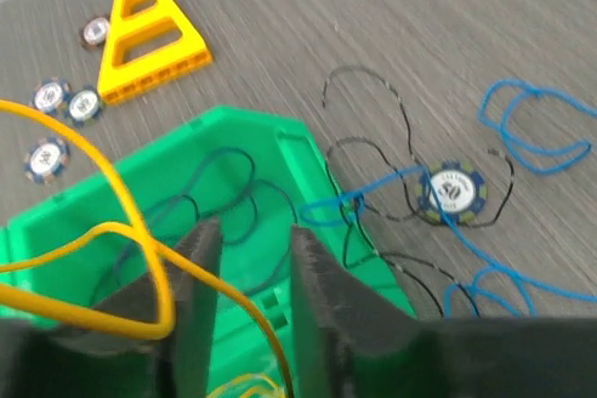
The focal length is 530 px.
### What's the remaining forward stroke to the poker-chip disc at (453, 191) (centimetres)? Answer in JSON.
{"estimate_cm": 10.9}

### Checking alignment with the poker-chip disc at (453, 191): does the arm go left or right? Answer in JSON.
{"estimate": "right"}

